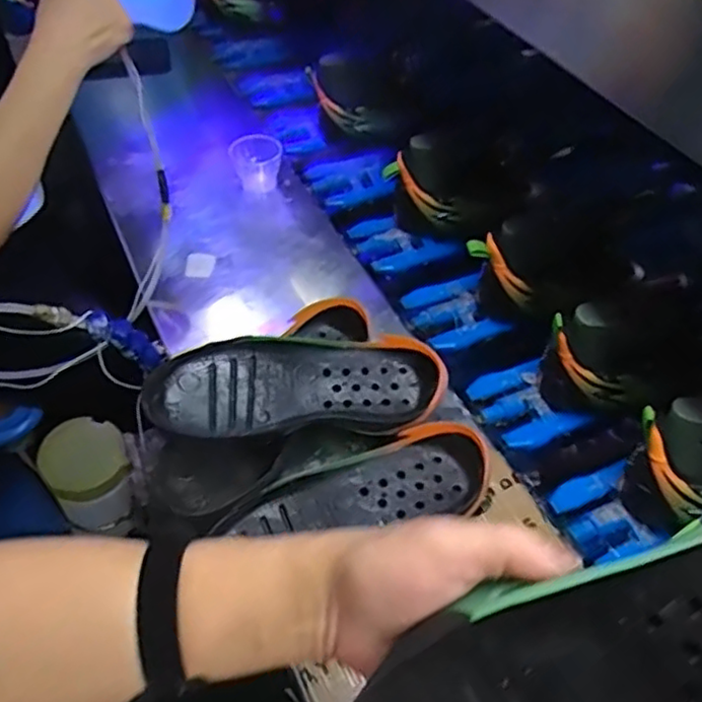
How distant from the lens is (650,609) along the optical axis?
0.902 feet

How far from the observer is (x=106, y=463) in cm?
60.0

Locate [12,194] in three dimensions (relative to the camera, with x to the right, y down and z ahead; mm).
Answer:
(-315, -146, 632)

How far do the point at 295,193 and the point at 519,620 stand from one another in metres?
0.690

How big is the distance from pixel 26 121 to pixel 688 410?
2.062 feet

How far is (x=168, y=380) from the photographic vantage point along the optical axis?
58.0cm

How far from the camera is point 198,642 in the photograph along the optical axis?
0.327 m

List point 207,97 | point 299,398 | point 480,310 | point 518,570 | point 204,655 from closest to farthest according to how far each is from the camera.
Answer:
point 518,570, point 204,655, point 299,398, point 480,310, point 207,97

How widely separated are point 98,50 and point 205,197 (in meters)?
0.248

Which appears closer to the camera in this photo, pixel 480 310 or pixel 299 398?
pixel 299 398

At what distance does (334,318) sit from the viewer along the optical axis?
2.209 feet

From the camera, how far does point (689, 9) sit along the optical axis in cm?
89.5

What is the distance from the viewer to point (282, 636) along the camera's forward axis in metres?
0.329

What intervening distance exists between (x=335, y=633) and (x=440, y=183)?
0.596 metres

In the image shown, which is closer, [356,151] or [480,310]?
[480,310]

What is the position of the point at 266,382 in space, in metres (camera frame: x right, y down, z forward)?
(-0.076, 0.029, 0.608)

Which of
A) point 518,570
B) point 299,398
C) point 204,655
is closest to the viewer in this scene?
point 518,570

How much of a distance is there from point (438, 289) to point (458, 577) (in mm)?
550

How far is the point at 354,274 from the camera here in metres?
0.778

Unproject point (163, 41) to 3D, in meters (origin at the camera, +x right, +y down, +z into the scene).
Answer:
(-0.318, -0.526, 1.154)

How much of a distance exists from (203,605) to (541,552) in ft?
0.534

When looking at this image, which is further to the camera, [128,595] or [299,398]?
[299,398]

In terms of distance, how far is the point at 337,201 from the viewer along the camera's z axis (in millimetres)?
933
